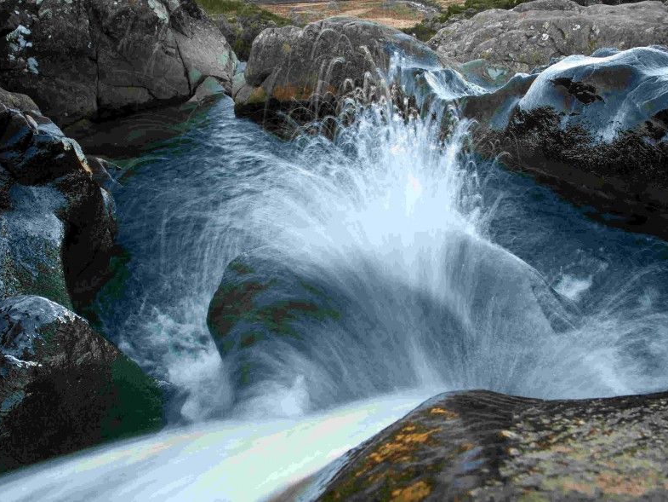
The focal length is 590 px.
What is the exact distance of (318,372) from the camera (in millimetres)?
4901

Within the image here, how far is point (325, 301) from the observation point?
5652mm

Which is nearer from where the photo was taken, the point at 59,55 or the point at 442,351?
the point at 442,351

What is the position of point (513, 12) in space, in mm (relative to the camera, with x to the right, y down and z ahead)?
(5106, -6781, 16847)

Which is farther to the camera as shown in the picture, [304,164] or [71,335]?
[304,164]

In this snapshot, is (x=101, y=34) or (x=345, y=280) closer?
(x=345, y=280)

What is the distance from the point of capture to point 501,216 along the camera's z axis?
7750 mm

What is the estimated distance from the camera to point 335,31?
34.2 feet

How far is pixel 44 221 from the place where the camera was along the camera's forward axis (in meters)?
6.13

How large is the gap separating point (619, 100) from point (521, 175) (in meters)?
1.61

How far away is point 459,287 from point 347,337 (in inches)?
48.2

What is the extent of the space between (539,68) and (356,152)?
405 cm

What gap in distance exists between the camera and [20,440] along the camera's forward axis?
4023 mm

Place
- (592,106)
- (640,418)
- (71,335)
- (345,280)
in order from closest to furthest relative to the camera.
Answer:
(640,418)
(71,335)
(345,280)
(592,106)

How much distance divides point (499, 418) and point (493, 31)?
49.1 ft

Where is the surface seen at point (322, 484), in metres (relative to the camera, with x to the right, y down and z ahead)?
(-0.05, 0.95, 2.40)

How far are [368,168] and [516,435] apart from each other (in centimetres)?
743

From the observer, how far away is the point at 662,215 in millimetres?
6973

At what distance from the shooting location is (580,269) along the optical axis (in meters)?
6.52

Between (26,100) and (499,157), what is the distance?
7122 millimetres

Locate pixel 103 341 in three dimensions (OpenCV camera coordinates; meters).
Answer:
(-1.87, 0.73, 4.71)

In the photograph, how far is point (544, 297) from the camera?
535 cm

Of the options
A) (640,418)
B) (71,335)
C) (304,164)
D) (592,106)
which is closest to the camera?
(640,418)
